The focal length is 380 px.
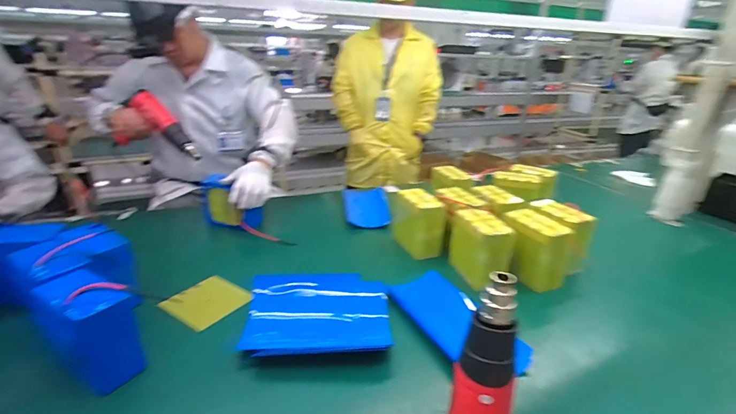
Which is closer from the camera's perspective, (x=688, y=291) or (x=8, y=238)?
(x=8, y=238)

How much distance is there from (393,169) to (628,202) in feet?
3.131

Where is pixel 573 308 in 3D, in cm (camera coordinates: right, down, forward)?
(45.2, 22.4, 83.2)

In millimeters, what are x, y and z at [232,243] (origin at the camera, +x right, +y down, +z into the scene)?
(-352, 95, 984)

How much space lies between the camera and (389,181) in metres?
1.852

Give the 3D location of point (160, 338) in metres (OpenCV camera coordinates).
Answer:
(-0.359, 0.227, 0.655)

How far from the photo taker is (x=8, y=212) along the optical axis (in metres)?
1.164

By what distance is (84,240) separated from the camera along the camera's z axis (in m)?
0.685

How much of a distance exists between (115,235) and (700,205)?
66.30 inches

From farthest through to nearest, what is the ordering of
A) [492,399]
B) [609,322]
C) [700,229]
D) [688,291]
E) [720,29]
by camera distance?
[700,229]
[720,29]
[688,291]
[609,322]
[492,399]

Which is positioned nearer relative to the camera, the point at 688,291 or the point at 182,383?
the point at 182,383

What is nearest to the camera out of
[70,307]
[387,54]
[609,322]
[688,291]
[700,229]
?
[70,307]

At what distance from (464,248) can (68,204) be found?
7.740ft

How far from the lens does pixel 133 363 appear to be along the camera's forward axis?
2.053ft

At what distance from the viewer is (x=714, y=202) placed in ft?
4.081

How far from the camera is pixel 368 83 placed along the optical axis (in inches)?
66.87

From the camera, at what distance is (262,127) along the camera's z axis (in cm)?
117.6

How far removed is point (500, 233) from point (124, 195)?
2472mm

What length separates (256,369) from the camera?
62.9cm

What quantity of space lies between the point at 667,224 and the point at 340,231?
1031 millimetres

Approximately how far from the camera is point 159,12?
986 millimetres

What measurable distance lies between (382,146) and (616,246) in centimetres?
102.3

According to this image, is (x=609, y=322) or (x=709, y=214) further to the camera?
(x=709, y=214)
